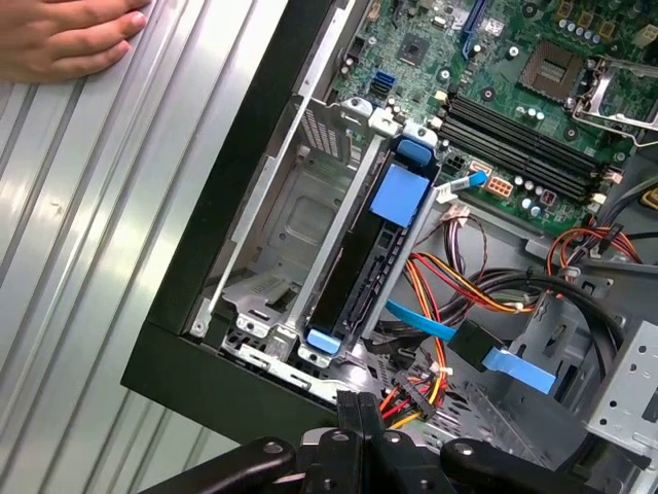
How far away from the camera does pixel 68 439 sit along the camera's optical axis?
1.281 feet

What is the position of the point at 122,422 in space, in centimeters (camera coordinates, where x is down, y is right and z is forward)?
(16.3, -19.8, 38.7)

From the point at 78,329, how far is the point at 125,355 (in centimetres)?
5.2

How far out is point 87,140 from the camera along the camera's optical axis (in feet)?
1.23

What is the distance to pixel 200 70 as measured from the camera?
0.37m

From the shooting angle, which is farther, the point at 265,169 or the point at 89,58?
the point at 89,58

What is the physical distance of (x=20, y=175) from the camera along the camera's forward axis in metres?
0.38

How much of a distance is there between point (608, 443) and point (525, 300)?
5.25 inches

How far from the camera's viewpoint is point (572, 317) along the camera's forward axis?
0.30 meters

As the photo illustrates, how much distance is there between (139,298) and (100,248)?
6.0 centimetres

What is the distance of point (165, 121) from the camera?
37.2 centimetres

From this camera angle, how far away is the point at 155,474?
38.8cm

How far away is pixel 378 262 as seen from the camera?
212mm

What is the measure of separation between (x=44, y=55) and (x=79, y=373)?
11.36 inches

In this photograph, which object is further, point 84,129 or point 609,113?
point 84,129

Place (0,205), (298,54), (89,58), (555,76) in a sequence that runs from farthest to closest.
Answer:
1. (0,205)
2. (89,58)
3. (555,76)
4. (298,54)

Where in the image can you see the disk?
(361, 270)

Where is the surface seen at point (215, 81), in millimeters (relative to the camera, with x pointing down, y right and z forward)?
(-155, -103, 367)
